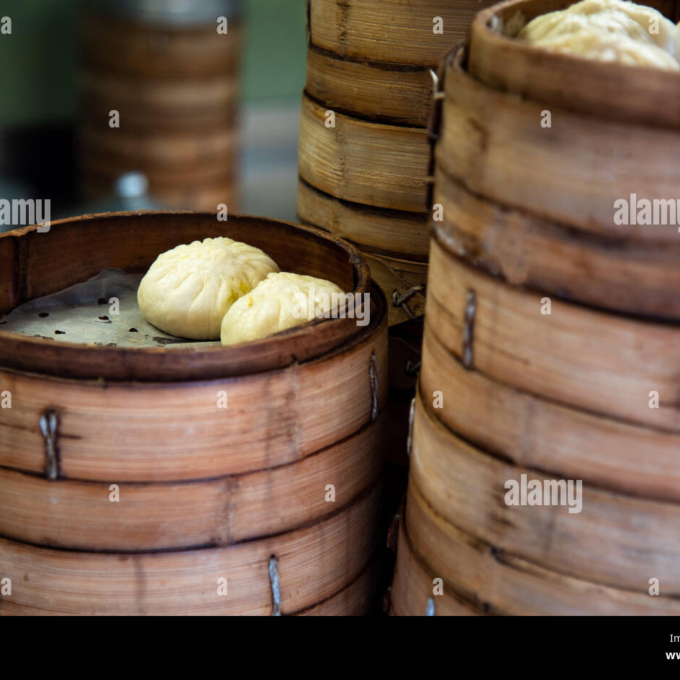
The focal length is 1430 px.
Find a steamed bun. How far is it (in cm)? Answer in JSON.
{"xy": [200, 286], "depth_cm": 92.3}
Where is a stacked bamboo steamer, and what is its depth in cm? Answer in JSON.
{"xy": [144, 440], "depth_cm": 77.6}
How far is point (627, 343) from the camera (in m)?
0.678
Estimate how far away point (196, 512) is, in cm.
79.4
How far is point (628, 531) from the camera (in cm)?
70.7
